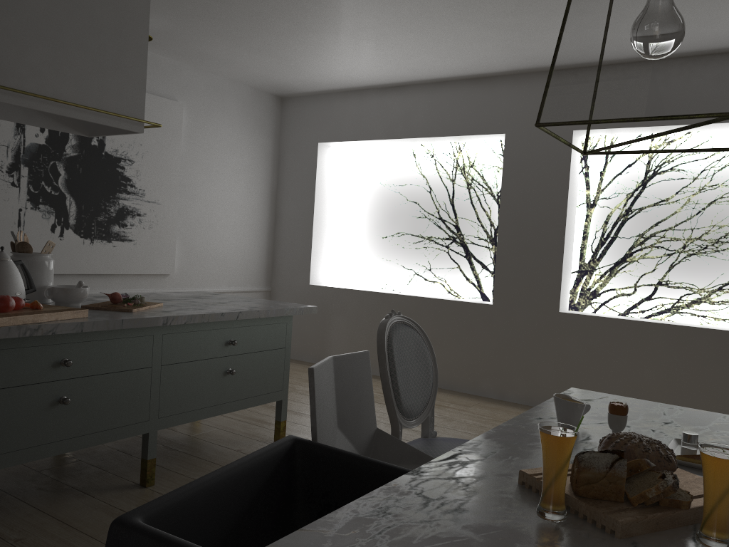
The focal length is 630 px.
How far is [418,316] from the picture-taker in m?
5.03

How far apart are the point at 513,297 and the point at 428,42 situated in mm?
1865

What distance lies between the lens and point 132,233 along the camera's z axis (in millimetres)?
4561

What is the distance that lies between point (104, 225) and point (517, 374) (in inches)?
122

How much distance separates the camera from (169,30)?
4.12m

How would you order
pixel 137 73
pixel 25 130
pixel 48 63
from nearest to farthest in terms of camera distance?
pixel 48 63 < pixel 137 73 < pixel 25 130

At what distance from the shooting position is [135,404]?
2.52m

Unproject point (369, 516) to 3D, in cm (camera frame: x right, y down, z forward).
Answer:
(1, 42, 109)

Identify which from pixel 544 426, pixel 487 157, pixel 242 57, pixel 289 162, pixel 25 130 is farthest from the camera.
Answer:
pixel 289 162

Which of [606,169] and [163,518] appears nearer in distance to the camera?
[163,518]

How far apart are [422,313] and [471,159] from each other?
4.42 feet

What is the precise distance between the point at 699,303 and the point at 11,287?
13.4 feet

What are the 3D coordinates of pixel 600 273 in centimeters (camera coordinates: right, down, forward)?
(174, 0, 464)

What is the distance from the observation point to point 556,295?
174 inches

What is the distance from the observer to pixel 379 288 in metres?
5.71

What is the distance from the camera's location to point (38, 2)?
2.35 meters

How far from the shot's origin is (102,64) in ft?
8.49

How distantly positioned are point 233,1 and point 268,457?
9.68 feet

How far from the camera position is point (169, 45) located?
443 cm

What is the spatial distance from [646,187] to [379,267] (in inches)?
90.6

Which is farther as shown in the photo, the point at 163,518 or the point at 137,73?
the point at 137,73

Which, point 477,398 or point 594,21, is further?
point 477,398

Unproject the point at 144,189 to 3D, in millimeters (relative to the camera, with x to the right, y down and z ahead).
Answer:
(-1610, -617, 4614)
